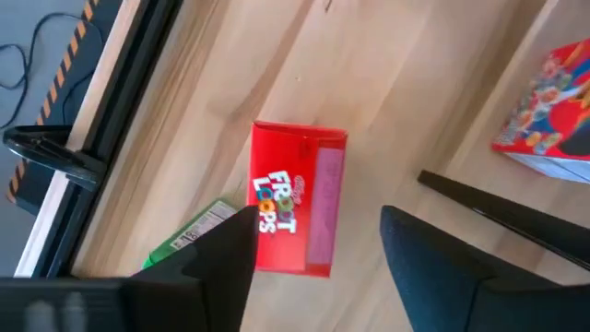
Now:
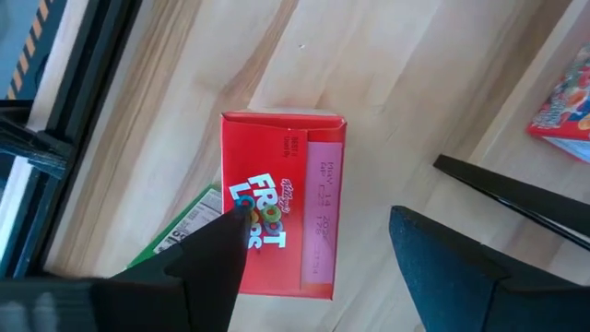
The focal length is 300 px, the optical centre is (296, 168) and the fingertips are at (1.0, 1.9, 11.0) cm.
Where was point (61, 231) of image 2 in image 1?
[88, 236]
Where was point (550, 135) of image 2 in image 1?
[508, 151]
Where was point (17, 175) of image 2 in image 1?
[55, 187]
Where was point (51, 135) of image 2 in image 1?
[86, 154]
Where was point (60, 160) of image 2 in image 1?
[92, 174]
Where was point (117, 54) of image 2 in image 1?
[143, 86]
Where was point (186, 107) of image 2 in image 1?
[199, 130]
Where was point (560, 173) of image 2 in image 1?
[525, 185]
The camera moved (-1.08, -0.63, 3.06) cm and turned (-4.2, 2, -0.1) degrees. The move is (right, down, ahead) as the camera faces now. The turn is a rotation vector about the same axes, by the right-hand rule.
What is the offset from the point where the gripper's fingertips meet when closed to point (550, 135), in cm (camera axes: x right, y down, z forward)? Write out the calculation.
In image 1: (508, 151)
Lens distortion: small
Corrected for the turn = (508, 151) rotated by (4.2, -2, 0.1) degrees = (494, 130)
Parallax in x = 494 - 550 = -56 px
Pixels from centre = 494 - 296 = 198 px
Depth = (focal length * move right - pixels from centre * move ahead) / parallax = (300 * (-1.08) - 198 * 3.06) / (-56) = (-324 - 605.88) / (-56) = -929.88 / (-56) = 16.6 cm
Right of the camera ~ 14.3 cm
Down from the camera ~ -1.9 cm
From the fingertips = (right, down, depth) - fingertips = (14.3, -1.9, 16.6) - (1.0, 1.9, 11.0) = (13.3, -3.8, 5.6) cm
If I closed now, would that point be between the fingertips? no
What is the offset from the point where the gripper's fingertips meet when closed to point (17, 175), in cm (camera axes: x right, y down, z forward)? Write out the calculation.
In image 1: (55, 187)
Lens distortion: small
Corrected for the turn = (55, 187) rotated by (4.2, -2, 0.1) degrees = (38, 165)
Parallax in x = 38 - 17 = 21 px
Pixels from centre = 38 - 296 = -258 px
Depth = (focal length * move right - pixels from centre * move ahead) / parallax = (300 * (-1.08) - (-258) * 3.06) / 21 = (-324 - (-789.48)) / 21 = 465.48 / 21 = 22.2 cm
Right of the camera ~ -21.1 cm
Down from the camera ~ 0.5 cm
From the fingertips = (right, down, depth) - fingertips = (-21.1, 0.5, 22.2) - (1.0, 1.9, 11.0) = (-22.1, -1.4, 11.2) cm
If I closed now, would that point be between the fingertips? no
